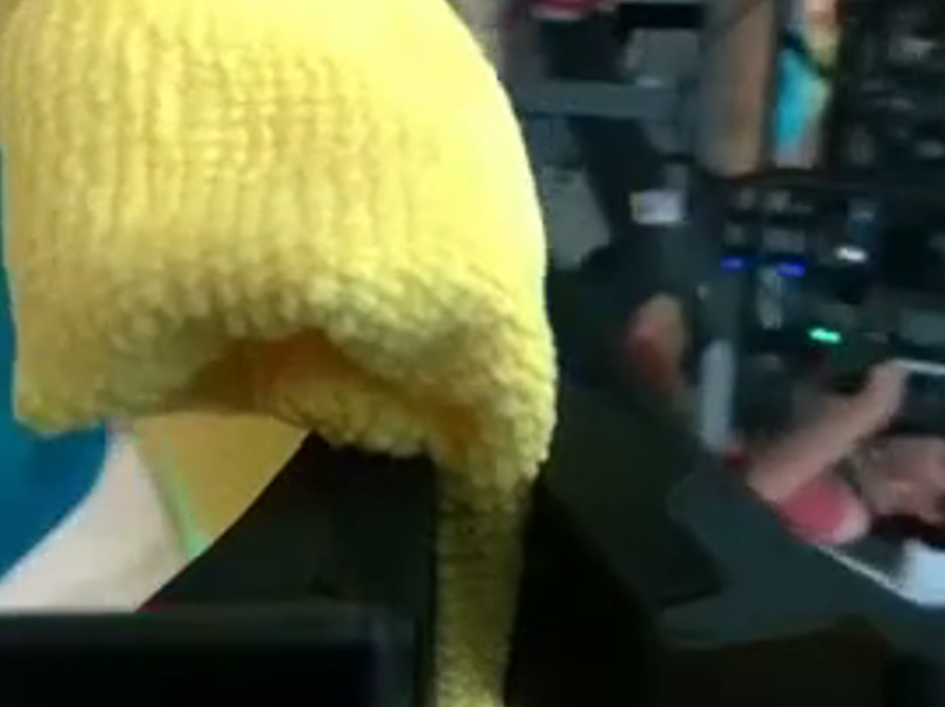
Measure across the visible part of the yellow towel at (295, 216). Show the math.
Real span ≈ 4.2 cm
Endpoints: (12, 277), (526, 167)
Span in the image = √((526 − 12)² + (277 − 167)²) = 526 px
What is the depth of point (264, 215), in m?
0.084
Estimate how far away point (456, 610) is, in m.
0.082
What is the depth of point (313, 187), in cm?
8.5
